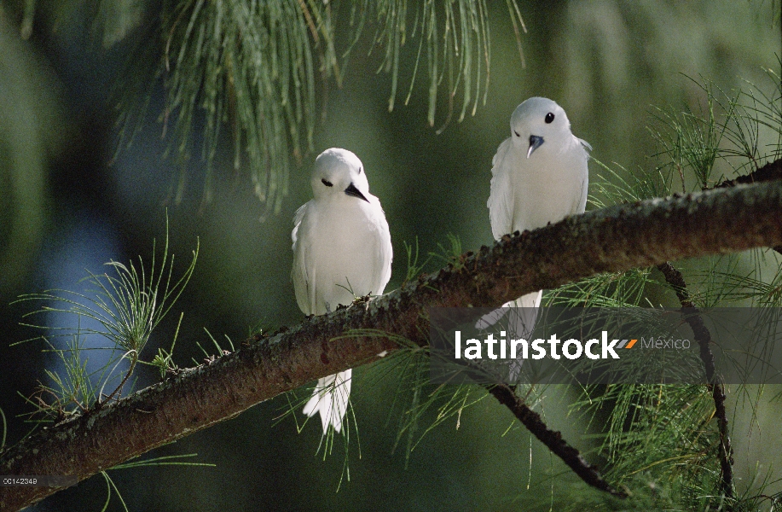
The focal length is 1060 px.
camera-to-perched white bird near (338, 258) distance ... 105.1 cm
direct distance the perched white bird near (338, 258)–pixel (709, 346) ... 39.8 cm
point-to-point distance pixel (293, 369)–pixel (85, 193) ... 62.0 cm
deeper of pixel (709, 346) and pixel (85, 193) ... pixel (85, 193)
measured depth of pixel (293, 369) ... 79.9 cm
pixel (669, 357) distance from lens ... 79.4 cm
